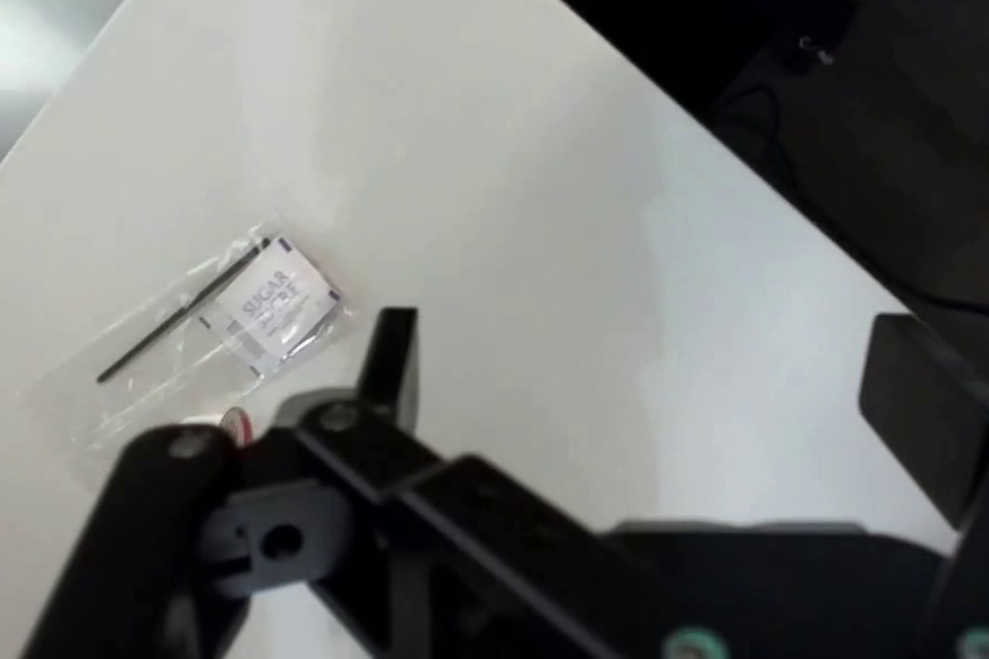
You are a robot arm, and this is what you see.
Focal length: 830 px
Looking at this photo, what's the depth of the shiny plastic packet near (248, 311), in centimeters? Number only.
42.1
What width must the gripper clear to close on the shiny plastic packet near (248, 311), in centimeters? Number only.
7.0
